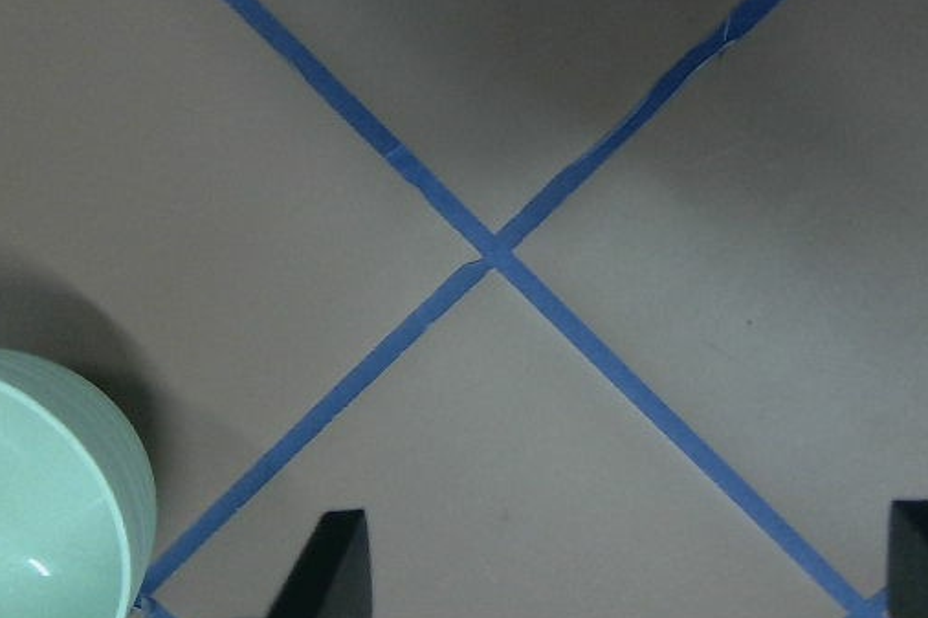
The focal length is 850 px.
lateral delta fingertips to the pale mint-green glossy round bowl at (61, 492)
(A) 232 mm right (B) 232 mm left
B
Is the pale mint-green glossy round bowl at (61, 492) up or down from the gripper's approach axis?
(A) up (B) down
B
